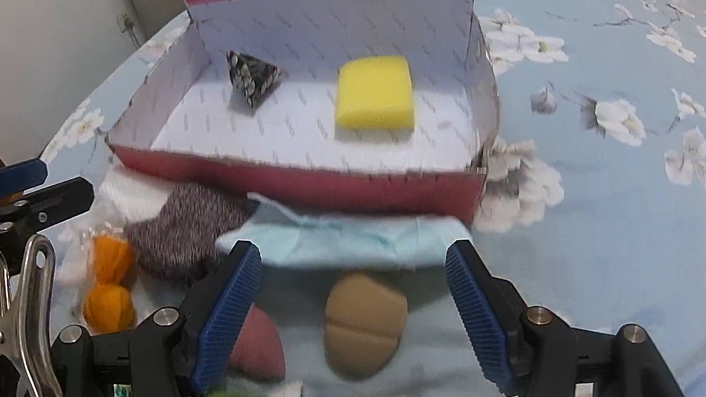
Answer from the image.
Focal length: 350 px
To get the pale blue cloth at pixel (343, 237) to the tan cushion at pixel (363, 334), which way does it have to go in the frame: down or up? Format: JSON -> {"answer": "down"}
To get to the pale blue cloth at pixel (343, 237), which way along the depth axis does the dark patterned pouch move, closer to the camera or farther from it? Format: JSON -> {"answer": "closer"}
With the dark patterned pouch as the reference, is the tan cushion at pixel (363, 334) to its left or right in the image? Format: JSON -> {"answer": "right"}
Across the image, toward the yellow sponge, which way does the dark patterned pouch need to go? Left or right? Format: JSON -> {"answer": "right"}
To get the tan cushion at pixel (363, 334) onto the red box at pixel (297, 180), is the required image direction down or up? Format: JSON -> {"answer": "up"}
